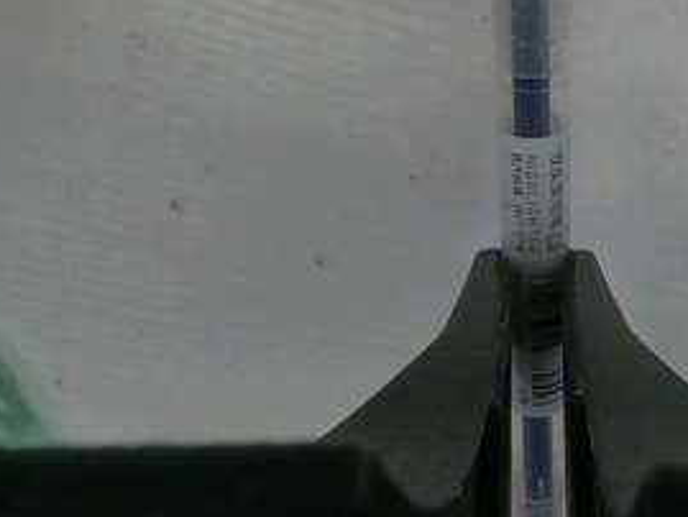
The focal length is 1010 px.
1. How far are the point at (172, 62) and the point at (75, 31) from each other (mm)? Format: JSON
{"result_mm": 20}
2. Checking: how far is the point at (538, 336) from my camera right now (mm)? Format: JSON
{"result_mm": 143}
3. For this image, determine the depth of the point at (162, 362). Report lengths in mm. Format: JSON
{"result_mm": 240}
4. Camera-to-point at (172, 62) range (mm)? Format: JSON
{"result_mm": 208}
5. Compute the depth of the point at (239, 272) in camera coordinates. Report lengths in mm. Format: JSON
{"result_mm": 226}
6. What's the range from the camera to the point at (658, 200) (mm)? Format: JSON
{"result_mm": 199}
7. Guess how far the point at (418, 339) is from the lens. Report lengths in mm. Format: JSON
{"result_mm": 225}
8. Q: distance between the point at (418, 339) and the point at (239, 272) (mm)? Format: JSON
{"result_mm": 41}
